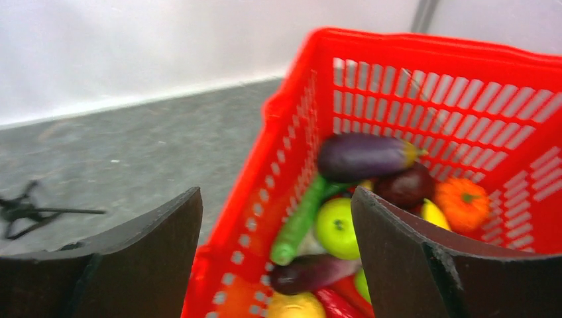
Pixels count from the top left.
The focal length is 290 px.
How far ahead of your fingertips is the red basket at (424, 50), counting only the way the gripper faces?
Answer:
20.1cm ahead.
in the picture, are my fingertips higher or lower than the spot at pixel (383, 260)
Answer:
In the picture, the fingertips appear higher than the spot at pixel (383, 260).
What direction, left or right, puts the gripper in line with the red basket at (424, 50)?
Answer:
Going by the photo, right.
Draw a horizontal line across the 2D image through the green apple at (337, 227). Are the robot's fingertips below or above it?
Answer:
In the 2D image, the robot's fingertips are above the green apple at (337, 227).
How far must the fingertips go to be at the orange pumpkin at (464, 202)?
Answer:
The gap is 35.9cm.
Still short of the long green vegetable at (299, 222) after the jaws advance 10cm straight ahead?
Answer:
No
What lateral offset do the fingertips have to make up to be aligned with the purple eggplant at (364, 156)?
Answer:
11.7cm right, approximately.
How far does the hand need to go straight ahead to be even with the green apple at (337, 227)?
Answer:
7.1cm or so.
